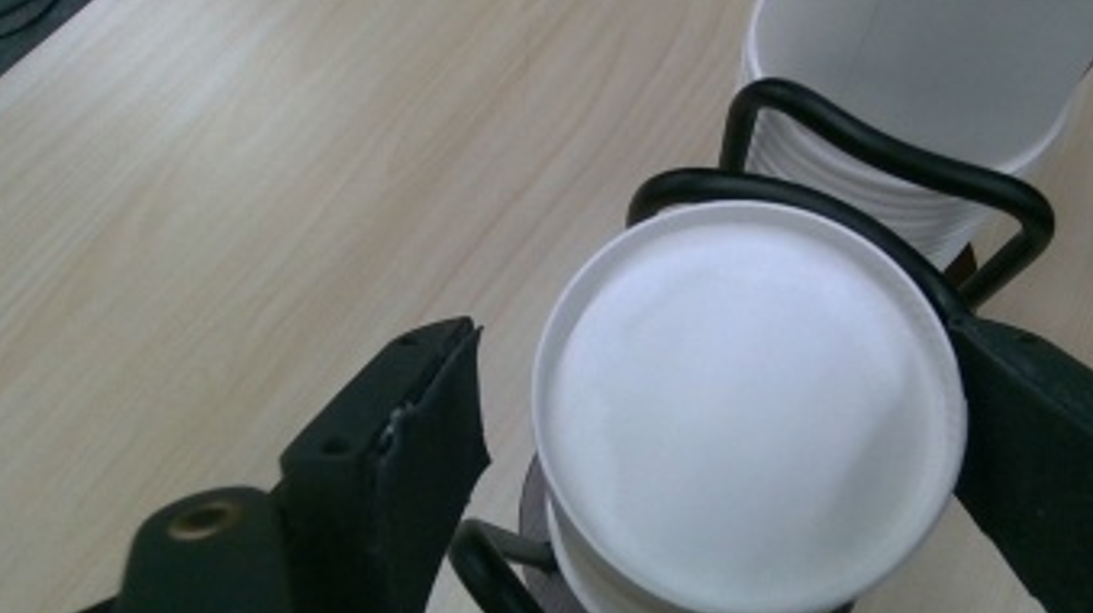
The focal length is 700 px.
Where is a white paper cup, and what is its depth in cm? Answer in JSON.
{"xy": [749, 398], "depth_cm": 9.4}
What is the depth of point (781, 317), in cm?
8.0
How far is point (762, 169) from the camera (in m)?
0.171
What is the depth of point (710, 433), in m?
0.092
